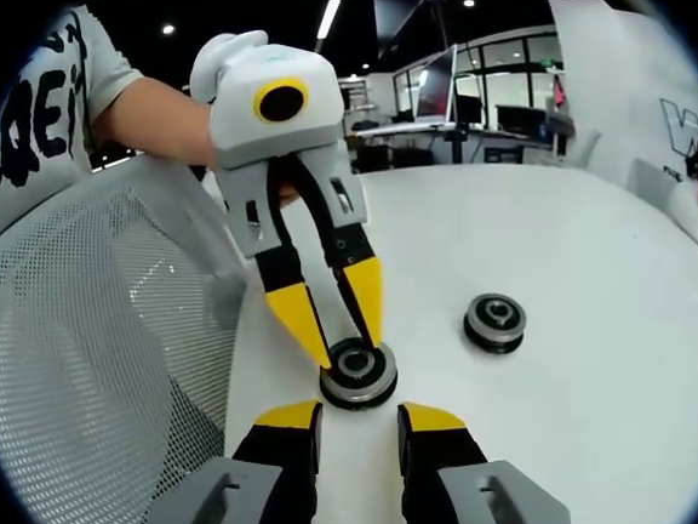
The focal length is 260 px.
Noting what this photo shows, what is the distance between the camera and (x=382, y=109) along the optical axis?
3960mm

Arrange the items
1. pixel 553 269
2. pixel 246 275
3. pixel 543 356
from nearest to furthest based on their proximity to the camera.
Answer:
pixel 543 356 < pixel 553 269 < pixel 246 275

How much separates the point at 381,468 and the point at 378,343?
0.068 m

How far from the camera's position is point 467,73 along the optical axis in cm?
269.8

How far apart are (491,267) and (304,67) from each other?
0.716ft

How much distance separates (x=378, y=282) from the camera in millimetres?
136

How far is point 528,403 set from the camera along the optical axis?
10.2 cm

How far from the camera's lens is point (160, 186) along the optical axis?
8.34 inches

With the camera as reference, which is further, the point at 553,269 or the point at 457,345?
the point at 553,269

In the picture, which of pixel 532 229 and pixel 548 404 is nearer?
pixel 548 404

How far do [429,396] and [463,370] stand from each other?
0.090 feet

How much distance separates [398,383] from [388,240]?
17.2 cm

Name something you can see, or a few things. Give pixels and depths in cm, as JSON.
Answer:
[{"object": "metal wheel", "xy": [358, 374], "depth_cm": 12.2}]

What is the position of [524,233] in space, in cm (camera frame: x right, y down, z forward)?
(21.5, -3.8, 26.3)

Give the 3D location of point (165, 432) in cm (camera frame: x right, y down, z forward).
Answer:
(-11.3, 10.0, 9.9)

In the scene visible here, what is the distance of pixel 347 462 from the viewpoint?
3.85 inches

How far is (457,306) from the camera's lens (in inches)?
7.06

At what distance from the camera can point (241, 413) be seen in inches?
4.95
